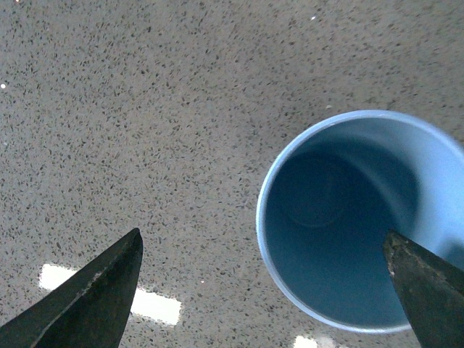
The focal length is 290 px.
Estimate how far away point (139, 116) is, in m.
0.22
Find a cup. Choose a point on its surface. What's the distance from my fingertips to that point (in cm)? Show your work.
Where the fingertips would meet: pixel (257, 239), depth ≈ 10.2 cm
Cup: pixel (348, 218), depth ≈ 19.5 cm
Ahead = object depth − fingertip depth = 19.5 − 10.2 = 9.3 cm
Right of the fingertips ≈ 7.0 cm
Down from the fingertips ≈ 0.6 cm
Straight-line distance = √(ahead² + right² + down²) = √(9.3² + 7.0² + 0.6²) = 11.7 cm
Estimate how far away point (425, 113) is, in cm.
19.9
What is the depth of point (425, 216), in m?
0.12
